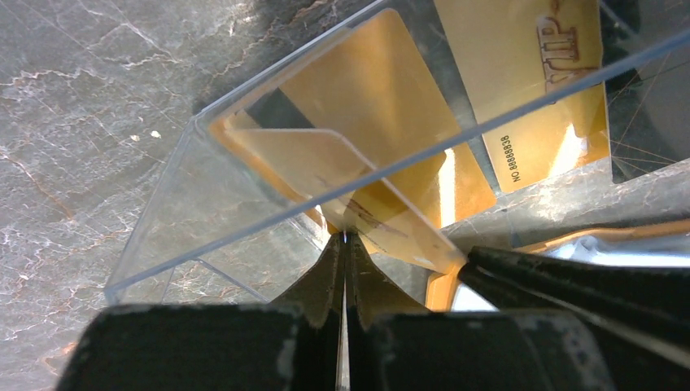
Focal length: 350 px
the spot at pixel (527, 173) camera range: 13.7 cm
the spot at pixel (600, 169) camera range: 14.2 cm
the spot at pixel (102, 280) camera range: 17.6 cm
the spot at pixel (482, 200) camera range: 14.8 cm
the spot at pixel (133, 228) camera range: 14.9 cm
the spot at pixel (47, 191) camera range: 13.1 cm
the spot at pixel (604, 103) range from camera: 11.3 cm
